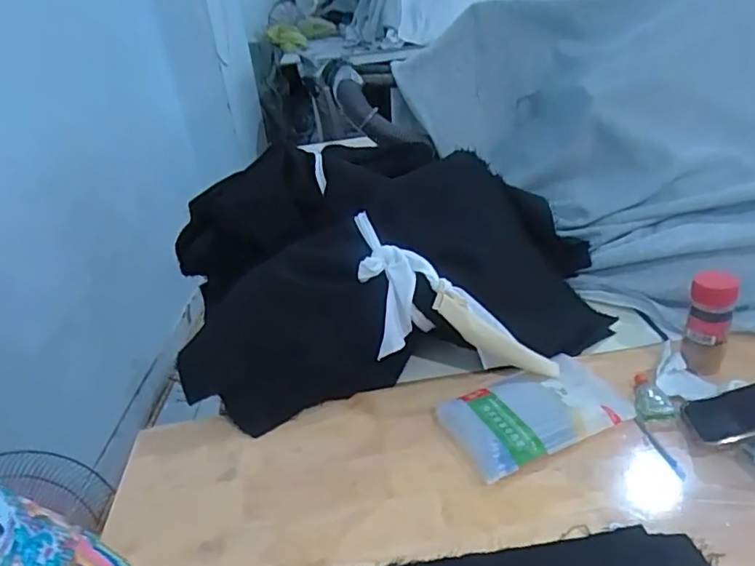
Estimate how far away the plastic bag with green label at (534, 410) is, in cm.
58.4
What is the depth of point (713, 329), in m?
0.577
